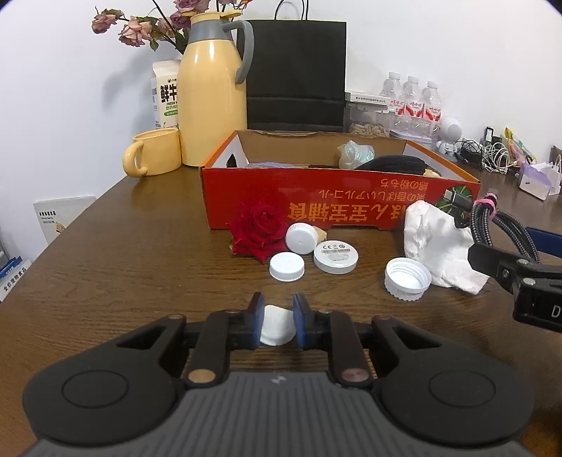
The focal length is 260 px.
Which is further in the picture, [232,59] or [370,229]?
[232,59]

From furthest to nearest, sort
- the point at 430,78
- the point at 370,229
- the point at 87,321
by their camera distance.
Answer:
the point at 430,78, the point at 370,229, the point at 87,321

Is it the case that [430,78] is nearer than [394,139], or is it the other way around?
[394,139]

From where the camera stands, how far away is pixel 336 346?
7.4 cm

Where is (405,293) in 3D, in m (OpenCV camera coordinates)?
(0.102, 0.047, 0.191)

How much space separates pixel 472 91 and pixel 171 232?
93.9 cm

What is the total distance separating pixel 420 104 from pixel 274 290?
2.288ft

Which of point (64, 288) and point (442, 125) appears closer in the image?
point (64, 288)

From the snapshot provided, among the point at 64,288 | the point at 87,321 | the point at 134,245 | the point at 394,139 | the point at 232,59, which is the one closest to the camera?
the point at 87,321

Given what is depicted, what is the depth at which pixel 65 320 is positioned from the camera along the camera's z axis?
0.160 metres

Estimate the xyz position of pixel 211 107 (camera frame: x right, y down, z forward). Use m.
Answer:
(-0.123, -0.231, 0.425)

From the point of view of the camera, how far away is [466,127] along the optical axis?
658mm

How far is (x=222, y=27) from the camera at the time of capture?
14.45 inches

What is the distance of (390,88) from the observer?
1.976 feet

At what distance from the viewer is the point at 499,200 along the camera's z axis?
0.409 metres

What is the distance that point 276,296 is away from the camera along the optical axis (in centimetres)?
20.2

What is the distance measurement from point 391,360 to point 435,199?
0.828 feet

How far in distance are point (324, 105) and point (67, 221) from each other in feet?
3.448

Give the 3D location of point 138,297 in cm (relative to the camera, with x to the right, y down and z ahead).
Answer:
(-11.9, 5.3, 19.5)

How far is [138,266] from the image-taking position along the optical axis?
22.9 centimetres

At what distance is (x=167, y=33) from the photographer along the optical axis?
429 mm

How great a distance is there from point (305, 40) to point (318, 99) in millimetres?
152

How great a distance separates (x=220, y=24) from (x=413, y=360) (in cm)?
54.4
